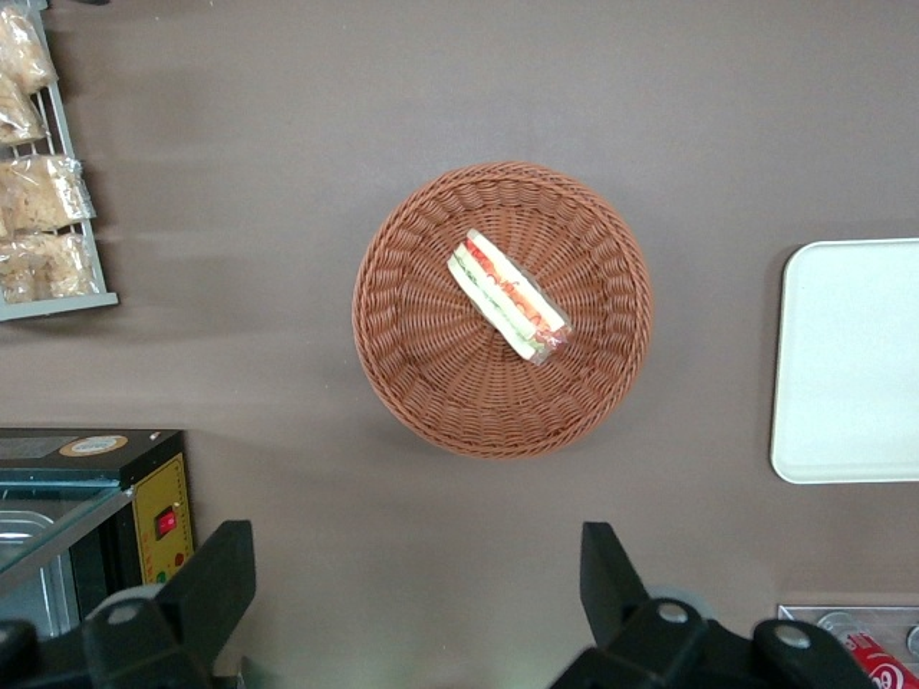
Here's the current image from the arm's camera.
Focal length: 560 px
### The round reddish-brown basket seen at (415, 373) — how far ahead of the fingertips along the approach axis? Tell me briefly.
Approx. 43.6 cm.

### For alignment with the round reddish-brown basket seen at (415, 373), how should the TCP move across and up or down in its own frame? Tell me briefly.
It's 3.7 cm left and 4.4 cm down.

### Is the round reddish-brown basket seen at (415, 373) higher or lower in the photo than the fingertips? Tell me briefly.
In the photo, the round reddish-brown basket seen at (415, 373) appears higher than the fingertips.

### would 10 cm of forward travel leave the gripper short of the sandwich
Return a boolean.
True

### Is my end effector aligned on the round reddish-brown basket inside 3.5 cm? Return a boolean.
False

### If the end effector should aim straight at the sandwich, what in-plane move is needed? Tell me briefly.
The move is 5.5 cm right and 4.6 cm up.

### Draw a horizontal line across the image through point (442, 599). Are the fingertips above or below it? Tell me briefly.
The fingertips appear above point (442, 599) in the image.

